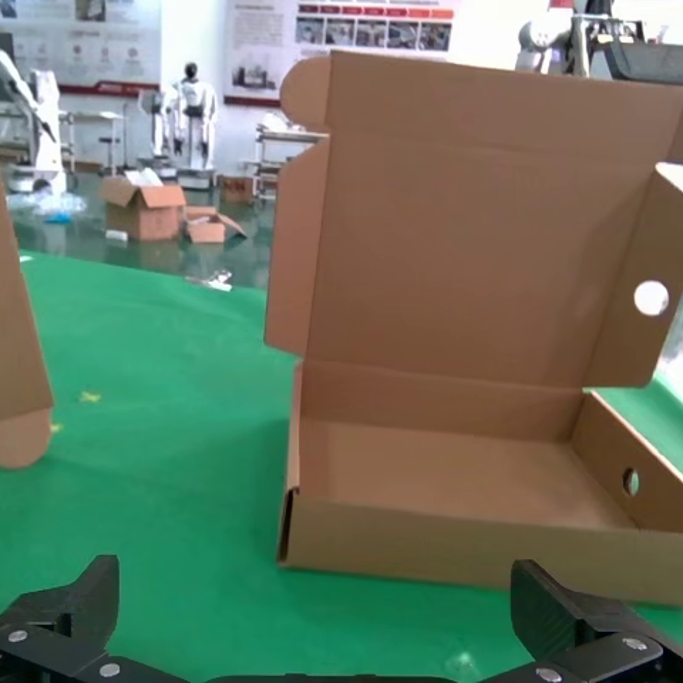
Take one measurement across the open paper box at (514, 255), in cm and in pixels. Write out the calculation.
Actual span ≈ 30.5 cm
Opposite edges: (492, 587), (527, 74)
Span in the image = √((527 − 492)² + (587 − 74)²) = 514 px
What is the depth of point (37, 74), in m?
4.342
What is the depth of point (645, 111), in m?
0.347
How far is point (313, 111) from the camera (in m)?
0.345
